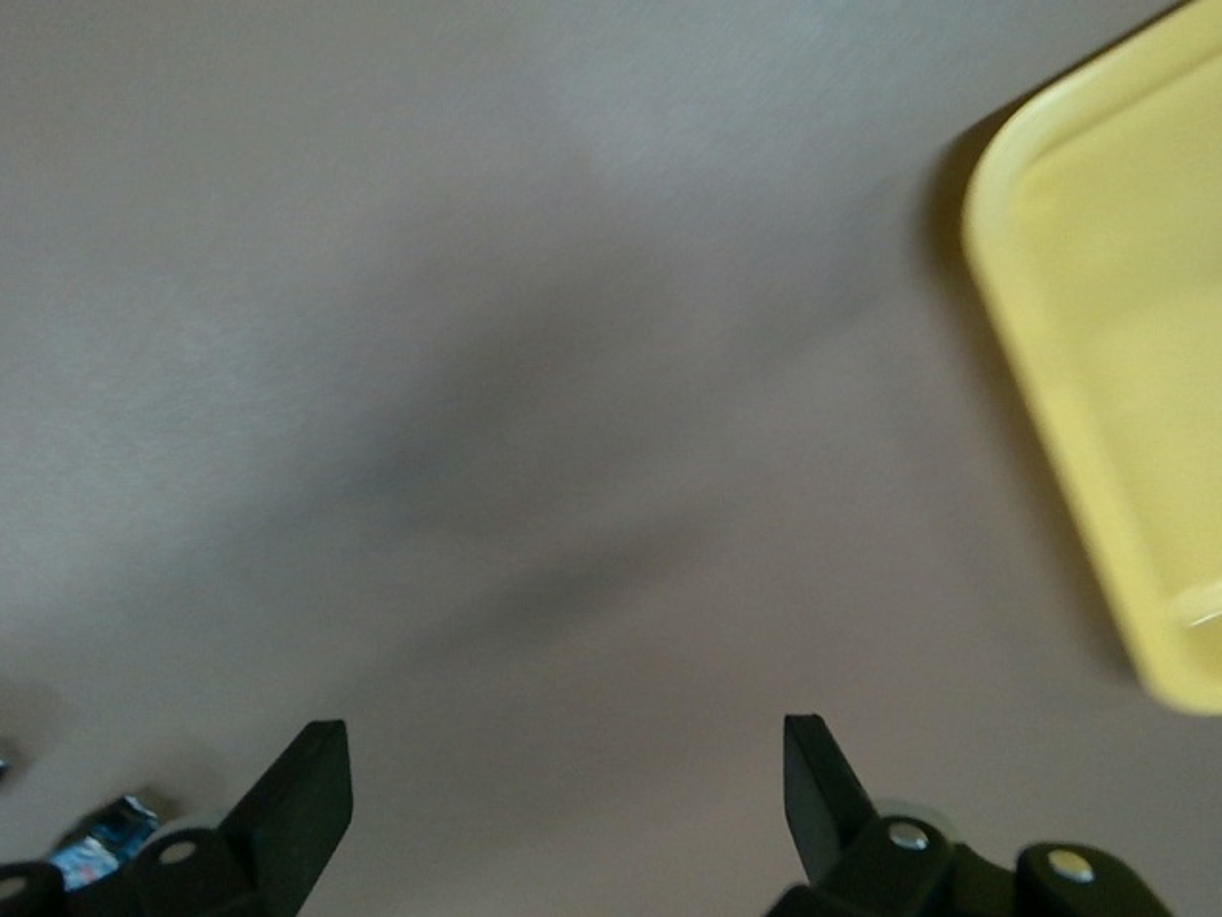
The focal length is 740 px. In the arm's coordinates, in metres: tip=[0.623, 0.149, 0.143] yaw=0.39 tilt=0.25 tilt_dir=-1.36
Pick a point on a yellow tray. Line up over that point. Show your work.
Yellow tray: pixel (1093, 220)
Where the gripper would land: (601, 482)
Error right in the image ≈ 0.175 m
Error up in the image ≈ 0.100 m
Image right, in the arm's axes = (cos(yaw), sin(yaw)) = (cos(0.39), sin(0.39)) = (0.925, 0.380)
Image up, in the arm's axes = (-sin(yaw), cos(yaw)) = (-0.380, 0.925)
Move = error right × image right + error up × image up = 0.175 × (0.925, 0.380) + 0.100 × (-0.380, 0.925) = (0.124, 0.159) m
Goal = tip + move = (0.623, 0.149) + (0.124, 0.159) = (0.747, 0.308) m
Length of the move = √(0.124² + 0.159²) = 0.202 m
Lined up before moving (within 0.02 m)? 0.202 ≥ 0.02, so no
